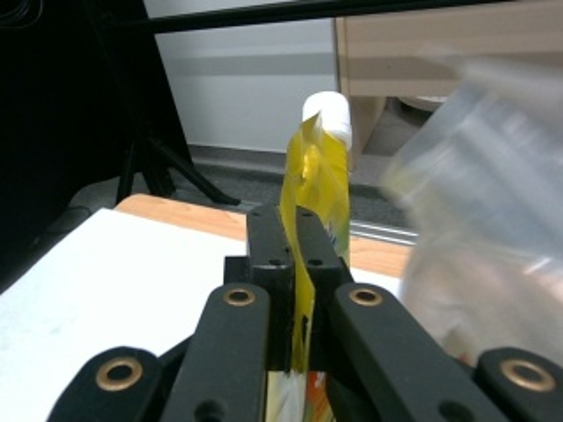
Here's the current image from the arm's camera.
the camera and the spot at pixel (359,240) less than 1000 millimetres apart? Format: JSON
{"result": true}
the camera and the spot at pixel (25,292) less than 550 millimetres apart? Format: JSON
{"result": true}
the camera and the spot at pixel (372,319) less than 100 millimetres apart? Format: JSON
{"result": true}
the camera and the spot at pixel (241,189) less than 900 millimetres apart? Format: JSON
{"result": false}
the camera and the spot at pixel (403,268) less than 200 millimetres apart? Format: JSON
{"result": false}
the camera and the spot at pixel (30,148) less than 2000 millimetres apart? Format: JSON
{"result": true}
